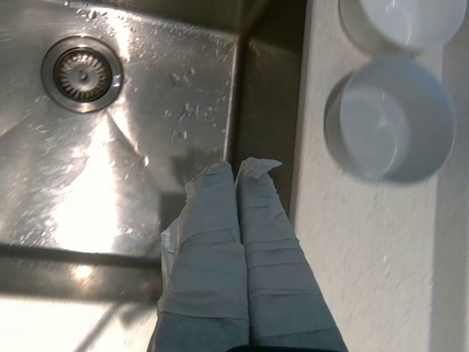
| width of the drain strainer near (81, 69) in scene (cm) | 11.8 |
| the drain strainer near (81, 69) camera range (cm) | 54.0 |
